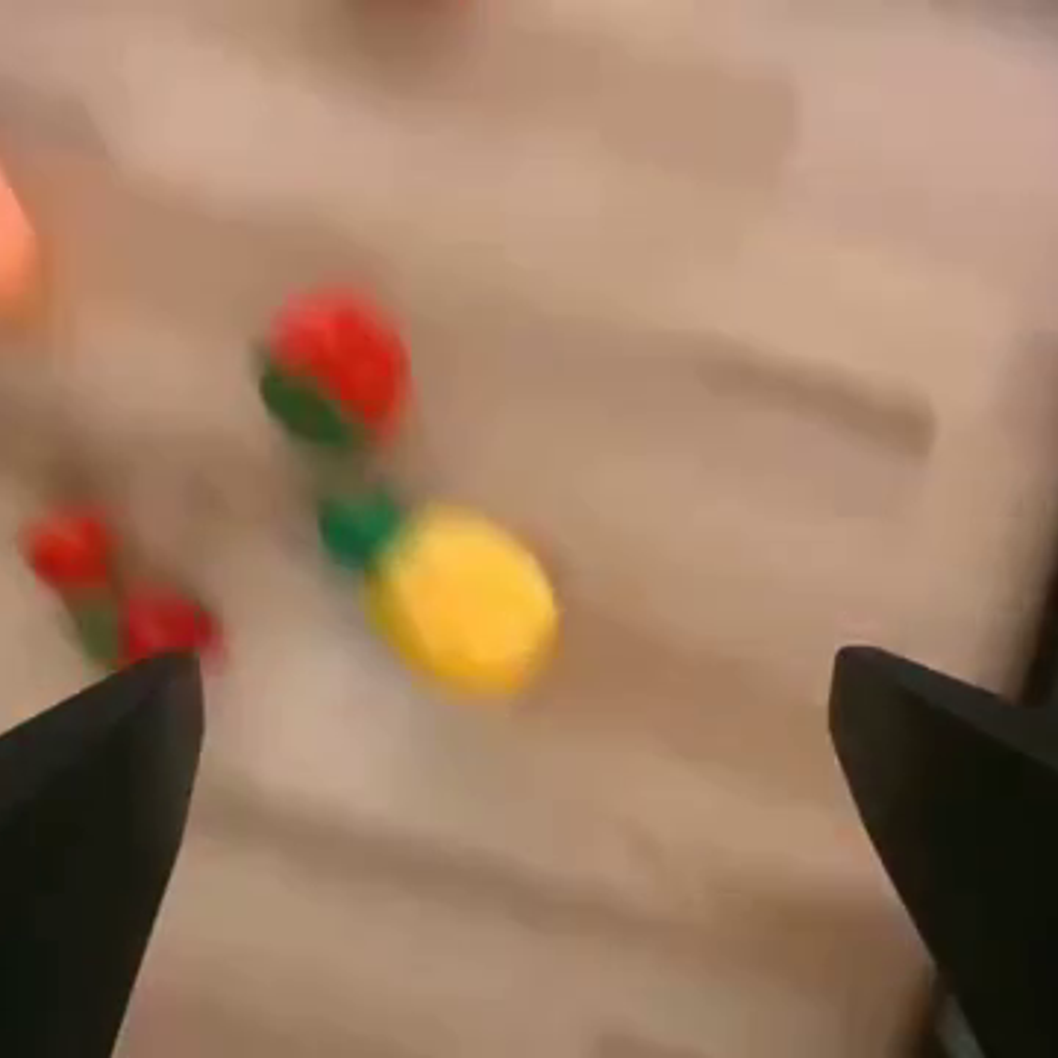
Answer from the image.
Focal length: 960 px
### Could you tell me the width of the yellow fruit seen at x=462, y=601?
Around 53 mm

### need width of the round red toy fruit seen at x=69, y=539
Around 25 mm

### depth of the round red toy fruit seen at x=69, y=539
Around 287 mm

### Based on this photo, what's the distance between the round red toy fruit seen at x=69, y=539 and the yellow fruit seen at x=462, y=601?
Around 122 mm

